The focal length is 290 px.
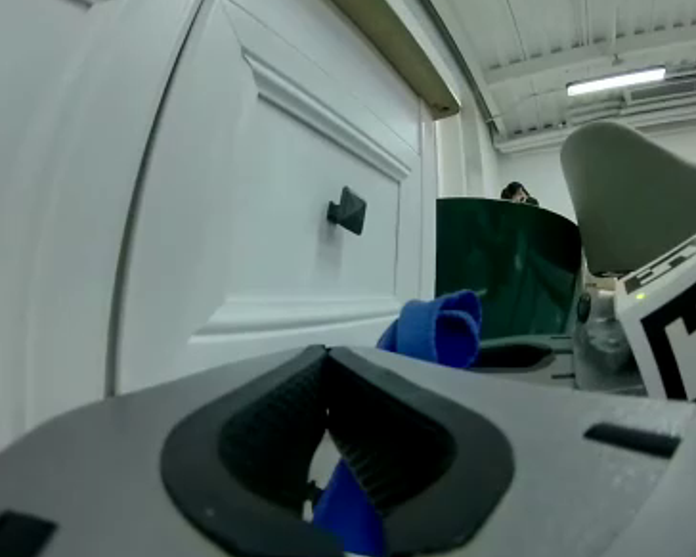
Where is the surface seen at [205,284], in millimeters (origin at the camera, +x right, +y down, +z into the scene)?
(-71, 5, 137)

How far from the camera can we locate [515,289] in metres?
0.659

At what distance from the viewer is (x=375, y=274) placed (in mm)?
276

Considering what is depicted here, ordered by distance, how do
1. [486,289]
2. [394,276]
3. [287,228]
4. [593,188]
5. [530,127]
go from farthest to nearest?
[530,127] > [486,289] > [593,188] > [394,276] > [287,228]

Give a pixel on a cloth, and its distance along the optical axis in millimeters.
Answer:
(435,326), 134 millimeters

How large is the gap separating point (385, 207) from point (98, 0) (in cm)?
27.6

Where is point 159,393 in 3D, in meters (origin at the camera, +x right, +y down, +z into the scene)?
(-0.052, 0.035, 0.074)

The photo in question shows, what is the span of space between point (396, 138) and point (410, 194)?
6.7 cm

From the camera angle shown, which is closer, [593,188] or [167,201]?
[167,201]

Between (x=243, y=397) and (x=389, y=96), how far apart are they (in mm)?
319

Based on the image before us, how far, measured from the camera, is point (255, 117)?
151 mm

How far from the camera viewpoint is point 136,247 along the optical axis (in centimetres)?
10.8

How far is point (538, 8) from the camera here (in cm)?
169.6

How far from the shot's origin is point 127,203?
102mm

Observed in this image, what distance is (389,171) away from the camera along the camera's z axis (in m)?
0.283

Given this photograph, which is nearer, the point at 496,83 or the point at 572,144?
the point at 572,144

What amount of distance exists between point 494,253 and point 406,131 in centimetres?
45.1

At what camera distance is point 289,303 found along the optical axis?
18.8 centimetres
